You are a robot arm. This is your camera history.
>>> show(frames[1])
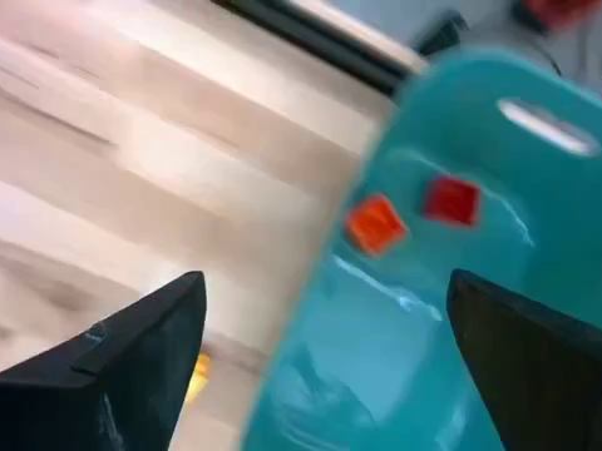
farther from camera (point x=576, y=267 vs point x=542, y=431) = Point x=576, y=267.
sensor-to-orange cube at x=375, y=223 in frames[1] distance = 29.3 cm.
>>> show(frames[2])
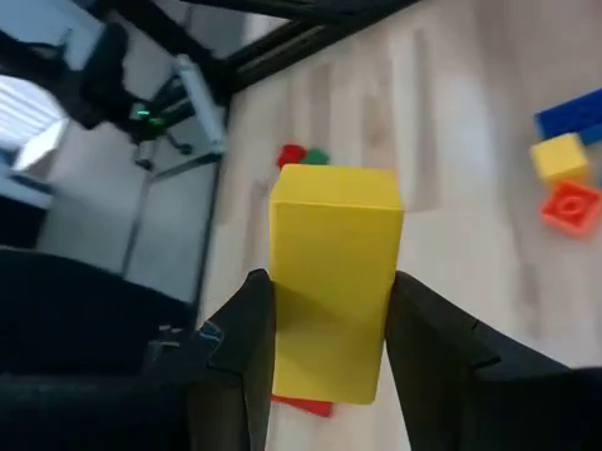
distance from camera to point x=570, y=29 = 37.1 cm.
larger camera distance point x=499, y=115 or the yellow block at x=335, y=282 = Point x=499, y=115.
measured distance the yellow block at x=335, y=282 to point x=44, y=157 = 343.3 cm.
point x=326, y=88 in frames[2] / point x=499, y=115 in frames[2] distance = 23.8 cm.
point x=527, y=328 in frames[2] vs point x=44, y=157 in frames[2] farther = Point x=44, y=157 in frames[2].
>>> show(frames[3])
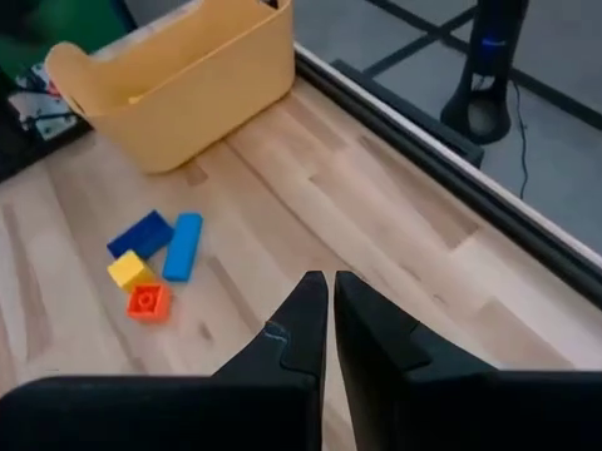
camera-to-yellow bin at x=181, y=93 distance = 42.1 cm.
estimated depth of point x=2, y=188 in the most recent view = 54.2 cm.
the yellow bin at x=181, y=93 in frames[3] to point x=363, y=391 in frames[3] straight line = 40.5 cm.
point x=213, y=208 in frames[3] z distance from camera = 45.9 cm.
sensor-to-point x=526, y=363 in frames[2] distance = 6.0 cm.
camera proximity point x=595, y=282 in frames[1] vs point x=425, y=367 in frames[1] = Point x=595, y=282 in frames[1].
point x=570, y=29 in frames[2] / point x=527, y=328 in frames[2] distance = 27.6 cm.
